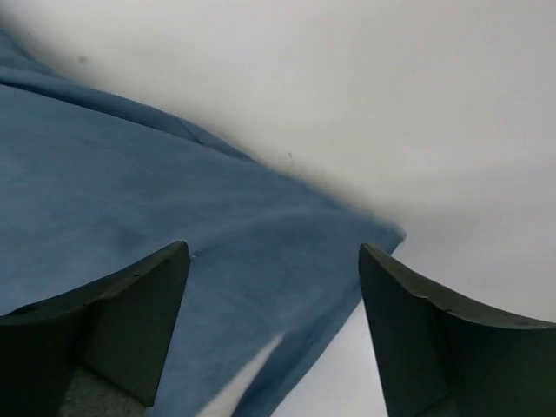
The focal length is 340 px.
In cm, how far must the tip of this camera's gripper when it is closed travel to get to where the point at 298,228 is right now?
18.3

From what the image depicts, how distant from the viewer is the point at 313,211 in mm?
338

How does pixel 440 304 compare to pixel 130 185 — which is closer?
pixel 440 304

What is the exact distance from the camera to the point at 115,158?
309 mm

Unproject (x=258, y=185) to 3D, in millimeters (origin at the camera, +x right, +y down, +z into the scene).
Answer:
(-26, -23, 340)

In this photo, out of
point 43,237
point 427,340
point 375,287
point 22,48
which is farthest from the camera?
point 22,48

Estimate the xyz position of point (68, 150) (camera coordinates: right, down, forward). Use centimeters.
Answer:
(-19.1, -5.1, 29.9)

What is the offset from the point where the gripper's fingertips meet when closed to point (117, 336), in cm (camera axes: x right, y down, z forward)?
(-3.8, 1.4, -6.0)

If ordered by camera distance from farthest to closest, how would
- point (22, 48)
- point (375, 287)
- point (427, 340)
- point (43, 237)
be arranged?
point (22, 48)
point (43, 237)
point (375, 287)
point (427, 340)

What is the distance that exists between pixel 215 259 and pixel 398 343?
0.23m

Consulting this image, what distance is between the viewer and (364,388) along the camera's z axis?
1.161ft

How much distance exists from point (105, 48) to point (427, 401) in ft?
1.47

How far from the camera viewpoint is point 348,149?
363mm

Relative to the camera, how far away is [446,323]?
0.228 ft

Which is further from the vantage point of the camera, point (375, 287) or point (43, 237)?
point (43, 237)

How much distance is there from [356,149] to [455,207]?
4.73 inches

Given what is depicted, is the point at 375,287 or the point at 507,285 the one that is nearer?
the point at 375,287

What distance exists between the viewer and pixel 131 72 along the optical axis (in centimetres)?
38.2

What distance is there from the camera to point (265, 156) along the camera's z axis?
36.9 centimetres

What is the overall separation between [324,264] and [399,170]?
0.13 m

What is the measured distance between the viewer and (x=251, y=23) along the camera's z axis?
0.37 metres

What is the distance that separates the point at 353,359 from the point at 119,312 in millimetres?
317

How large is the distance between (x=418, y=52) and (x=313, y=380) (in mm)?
366

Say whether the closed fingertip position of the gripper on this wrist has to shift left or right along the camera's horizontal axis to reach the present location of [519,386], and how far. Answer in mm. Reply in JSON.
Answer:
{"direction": "right", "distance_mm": 42}

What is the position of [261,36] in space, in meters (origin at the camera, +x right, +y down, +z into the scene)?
(-0.024, -0.189, 0.371)

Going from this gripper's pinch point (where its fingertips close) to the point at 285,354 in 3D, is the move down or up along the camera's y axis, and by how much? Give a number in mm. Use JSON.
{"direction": "down", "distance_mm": 120}

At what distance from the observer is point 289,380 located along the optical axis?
33.7cm
